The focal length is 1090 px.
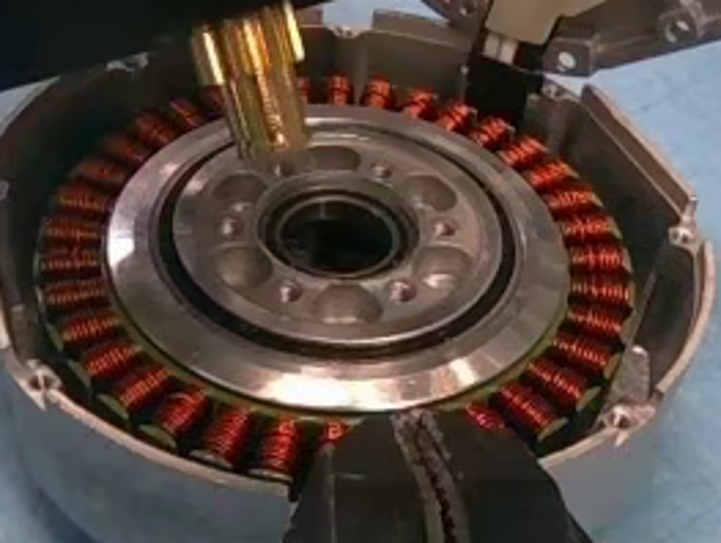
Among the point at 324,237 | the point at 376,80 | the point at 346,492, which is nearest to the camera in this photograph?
the point at 346,492

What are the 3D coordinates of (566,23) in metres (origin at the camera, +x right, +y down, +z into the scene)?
(0.030, -0.037, 0.165)

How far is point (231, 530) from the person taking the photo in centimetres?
11.6

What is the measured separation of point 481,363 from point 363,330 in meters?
0.015

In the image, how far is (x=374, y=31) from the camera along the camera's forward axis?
176 mm

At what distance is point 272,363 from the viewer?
129mm

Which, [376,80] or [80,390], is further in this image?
[376,80]

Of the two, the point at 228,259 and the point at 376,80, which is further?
the point at 376,80

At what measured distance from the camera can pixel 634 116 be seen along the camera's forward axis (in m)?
0.219

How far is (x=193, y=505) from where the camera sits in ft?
0.373

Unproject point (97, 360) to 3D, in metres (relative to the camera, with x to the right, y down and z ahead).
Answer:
(-0.032, 0.011, 0.128)

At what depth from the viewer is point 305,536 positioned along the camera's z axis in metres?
0.078

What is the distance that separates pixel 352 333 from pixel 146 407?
0.026 metres

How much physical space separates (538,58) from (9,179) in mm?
81

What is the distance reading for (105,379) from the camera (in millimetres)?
127

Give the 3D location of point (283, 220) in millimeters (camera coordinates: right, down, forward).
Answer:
(-11, -7, 148)

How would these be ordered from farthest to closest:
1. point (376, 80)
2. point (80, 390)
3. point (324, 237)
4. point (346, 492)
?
point (376, 80) → point (324, 237) → point (80, 390) → point (346, 492)

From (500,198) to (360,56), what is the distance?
0.039m

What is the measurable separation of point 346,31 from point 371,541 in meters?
0.117

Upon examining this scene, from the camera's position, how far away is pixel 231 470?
119 mm

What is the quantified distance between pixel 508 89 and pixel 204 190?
0.174 feet

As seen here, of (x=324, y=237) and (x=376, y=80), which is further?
(x=376, y=80)

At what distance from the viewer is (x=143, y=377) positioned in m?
0.127
